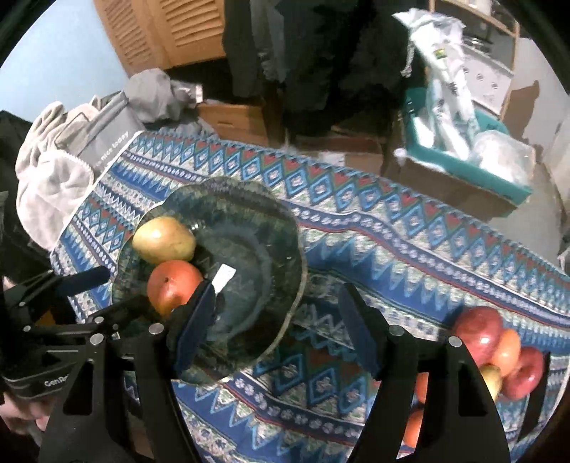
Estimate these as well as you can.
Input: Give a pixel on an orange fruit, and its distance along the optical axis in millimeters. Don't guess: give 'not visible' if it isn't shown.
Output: (175,282), 205 mm
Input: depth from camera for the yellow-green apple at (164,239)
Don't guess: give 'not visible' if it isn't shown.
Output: Estimated at 232 mm.
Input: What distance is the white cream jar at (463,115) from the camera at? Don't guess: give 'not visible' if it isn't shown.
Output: not visible
